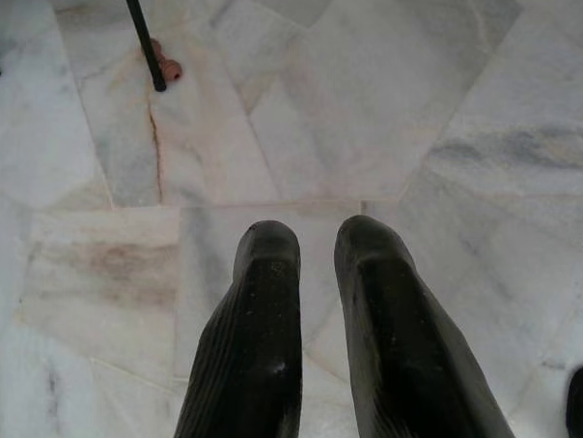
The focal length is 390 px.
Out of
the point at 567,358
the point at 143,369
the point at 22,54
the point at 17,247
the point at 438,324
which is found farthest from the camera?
the point at 22,54

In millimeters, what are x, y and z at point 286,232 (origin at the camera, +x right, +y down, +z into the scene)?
(-1, 3, 91)

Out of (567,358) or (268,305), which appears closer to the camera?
(268,305)

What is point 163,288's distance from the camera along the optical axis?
0.651m

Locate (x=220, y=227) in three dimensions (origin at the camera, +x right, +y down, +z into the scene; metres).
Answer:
(-0.119, 0.014, 0.661)

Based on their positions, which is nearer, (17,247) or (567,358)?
(567,358)

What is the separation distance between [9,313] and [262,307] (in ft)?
2.641

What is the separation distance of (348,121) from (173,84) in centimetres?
34.1

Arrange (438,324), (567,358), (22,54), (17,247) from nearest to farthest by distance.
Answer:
(438,324)
(567,358)
(17,247)
(22,54)

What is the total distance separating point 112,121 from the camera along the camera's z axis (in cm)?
74.9

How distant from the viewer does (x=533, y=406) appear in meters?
0.548

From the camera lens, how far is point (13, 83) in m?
0.824

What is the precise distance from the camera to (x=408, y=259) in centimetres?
7.5

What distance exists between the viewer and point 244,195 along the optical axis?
2.191ft

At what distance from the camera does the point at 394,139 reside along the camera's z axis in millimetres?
649

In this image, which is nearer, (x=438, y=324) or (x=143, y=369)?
(x=438, y=324)

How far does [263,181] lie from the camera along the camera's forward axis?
0.668m

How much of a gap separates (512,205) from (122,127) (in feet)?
2.280

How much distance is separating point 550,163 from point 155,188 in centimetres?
65.4

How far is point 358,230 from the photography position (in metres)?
0.088

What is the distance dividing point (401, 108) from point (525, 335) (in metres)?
0.398

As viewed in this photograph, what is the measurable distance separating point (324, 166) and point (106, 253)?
1.334 ft

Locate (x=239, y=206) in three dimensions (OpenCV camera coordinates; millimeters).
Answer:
(-88, -21, 665)
